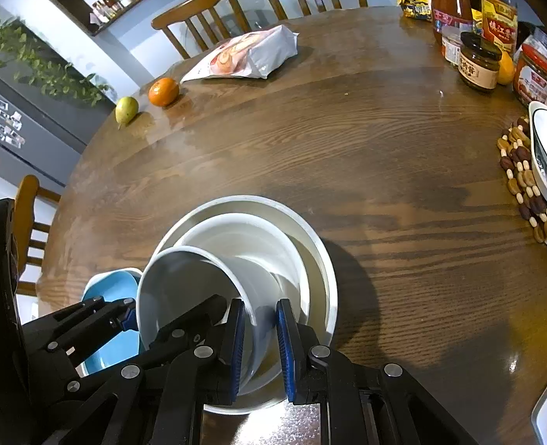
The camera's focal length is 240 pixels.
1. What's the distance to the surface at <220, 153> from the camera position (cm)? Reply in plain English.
Somewhere near 27.8cm.
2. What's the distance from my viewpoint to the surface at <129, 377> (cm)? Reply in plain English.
Its depth is about 5.5cm.
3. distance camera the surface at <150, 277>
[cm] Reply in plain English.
Somewhere near 12.8cm.
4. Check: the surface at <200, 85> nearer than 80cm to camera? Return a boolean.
true
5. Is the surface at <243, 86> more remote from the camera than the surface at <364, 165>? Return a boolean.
true
